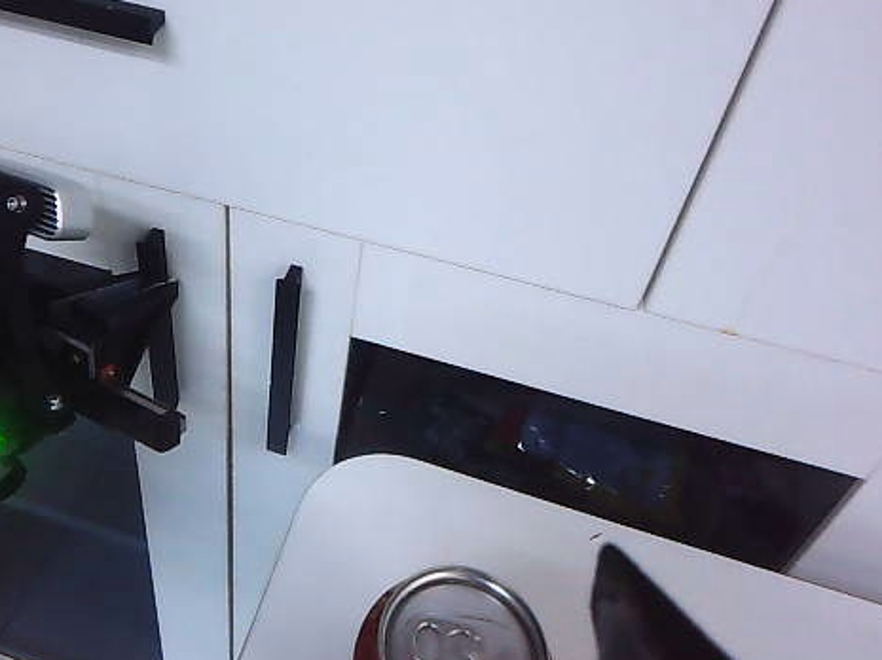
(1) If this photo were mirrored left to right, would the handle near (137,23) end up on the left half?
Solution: no
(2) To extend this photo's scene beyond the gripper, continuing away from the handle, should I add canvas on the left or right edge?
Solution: right
